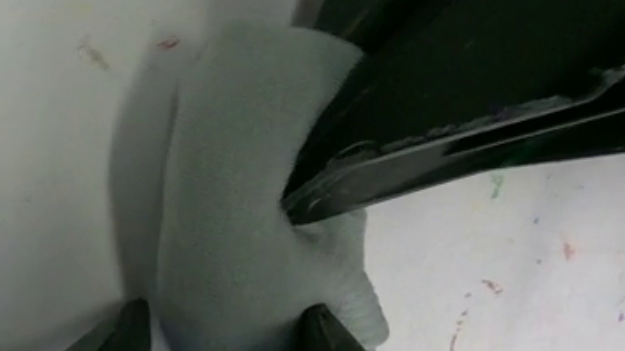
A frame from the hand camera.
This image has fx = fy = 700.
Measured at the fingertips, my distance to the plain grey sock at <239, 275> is 0.021 m.
